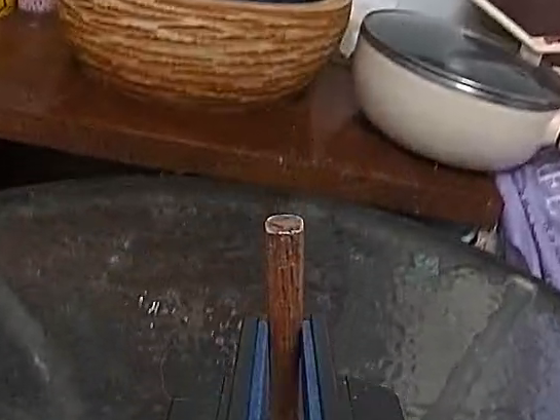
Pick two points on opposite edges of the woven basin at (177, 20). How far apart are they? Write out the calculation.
Real size ≈ 33.5 cm
Opposite edges: (59, 6), (339, 39)
Apparent size = √((339 - 59)² + (39 - 6)²) = 282 px
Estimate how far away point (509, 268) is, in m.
0.59
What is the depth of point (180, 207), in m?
0.56
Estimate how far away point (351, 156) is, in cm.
72.2
